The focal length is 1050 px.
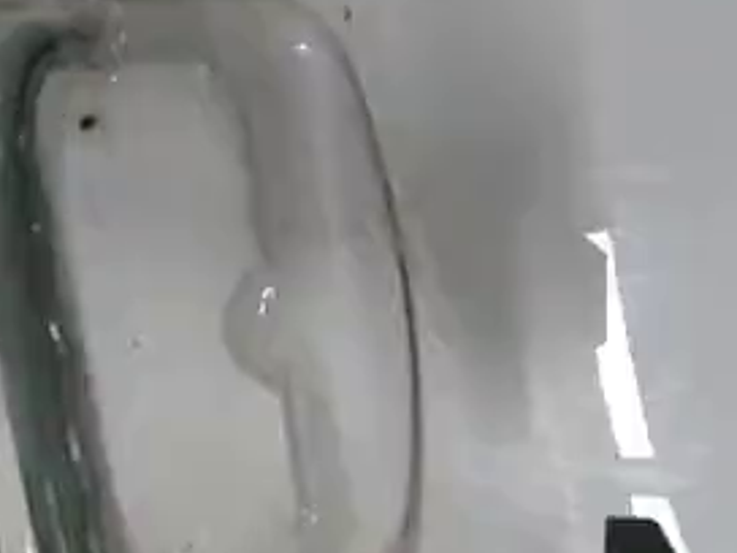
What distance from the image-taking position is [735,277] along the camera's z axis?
184 mm

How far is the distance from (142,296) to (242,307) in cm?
1.7

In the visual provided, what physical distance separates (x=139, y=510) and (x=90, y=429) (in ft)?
0.057

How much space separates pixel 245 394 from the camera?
0.187 m

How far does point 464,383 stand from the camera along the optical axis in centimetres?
18.8

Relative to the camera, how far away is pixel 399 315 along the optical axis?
0.605 ft

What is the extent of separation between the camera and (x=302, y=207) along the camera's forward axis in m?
0.179

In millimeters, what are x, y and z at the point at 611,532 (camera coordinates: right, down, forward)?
(30, 32, 136)

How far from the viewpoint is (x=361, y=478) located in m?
0.192

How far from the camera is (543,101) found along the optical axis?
0.574 feet

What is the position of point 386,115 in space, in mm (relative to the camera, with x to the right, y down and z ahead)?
(3, -27, 175)

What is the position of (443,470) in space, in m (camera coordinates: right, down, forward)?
(0.013, 0.034, 0.192)

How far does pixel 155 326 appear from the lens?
0.184 meters

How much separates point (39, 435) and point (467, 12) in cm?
10.5

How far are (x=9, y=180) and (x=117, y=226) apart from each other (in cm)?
2.0

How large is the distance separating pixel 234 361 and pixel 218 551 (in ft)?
0.118

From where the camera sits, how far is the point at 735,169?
17.9cm

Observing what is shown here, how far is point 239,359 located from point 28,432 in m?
0.040
